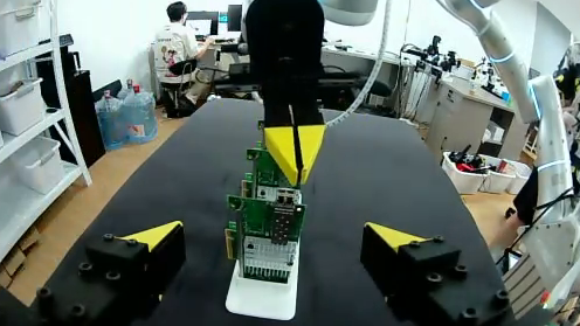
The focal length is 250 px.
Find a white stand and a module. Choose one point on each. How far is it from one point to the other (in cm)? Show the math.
White stand: pixel (262, 299), depth: about 24.3 cm
Module: pixel (262, 236), depth: about 20.5 cm
Offset across the image: about 10.3 cm
Depth offset = 24.3 - 20.5 = 3.8 cm
Straight-line distance = sqrt(offset across the image^2 + depth offset^2) = sqrt(10.3^2 + 3.8^2) = 11.0 cm
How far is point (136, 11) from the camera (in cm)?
213.5
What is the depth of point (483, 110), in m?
1.451
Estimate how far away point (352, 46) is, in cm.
267.8
